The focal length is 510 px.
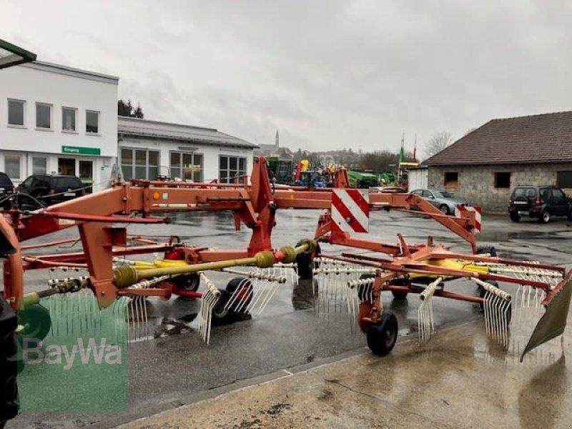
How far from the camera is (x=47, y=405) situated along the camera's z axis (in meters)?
3.83

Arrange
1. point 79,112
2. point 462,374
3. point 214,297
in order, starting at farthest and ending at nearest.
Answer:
point 79,112 → point 214,297 → point 462,374

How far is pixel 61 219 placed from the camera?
12.7ft

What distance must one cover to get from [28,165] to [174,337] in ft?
78.8

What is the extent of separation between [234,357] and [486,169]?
29.8 metres

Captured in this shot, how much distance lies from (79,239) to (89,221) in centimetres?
119

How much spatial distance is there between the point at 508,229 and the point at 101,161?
2118 centimetres

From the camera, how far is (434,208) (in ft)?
25.2

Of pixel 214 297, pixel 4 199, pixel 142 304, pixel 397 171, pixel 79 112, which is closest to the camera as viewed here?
pixel 4 199

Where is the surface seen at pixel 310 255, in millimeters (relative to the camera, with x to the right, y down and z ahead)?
(415, 692, 8547)

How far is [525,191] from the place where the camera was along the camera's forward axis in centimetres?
2461

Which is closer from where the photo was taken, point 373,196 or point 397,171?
point 373,196

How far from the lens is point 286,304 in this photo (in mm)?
7090

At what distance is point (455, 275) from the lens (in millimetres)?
5797

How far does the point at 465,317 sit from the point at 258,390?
147 inches

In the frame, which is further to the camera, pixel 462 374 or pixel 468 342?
pixel 468 342

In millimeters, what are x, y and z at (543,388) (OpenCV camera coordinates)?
(2221, 1504, 4387)

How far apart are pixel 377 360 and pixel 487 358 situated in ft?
3.76

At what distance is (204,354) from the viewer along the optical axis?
5016 millimetres

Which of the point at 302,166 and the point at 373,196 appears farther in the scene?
the point at 302,166

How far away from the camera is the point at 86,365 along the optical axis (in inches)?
182

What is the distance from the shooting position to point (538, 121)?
3278cm

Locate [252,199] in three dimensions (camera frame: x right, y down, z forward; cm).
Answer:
(-39, -18, 595)
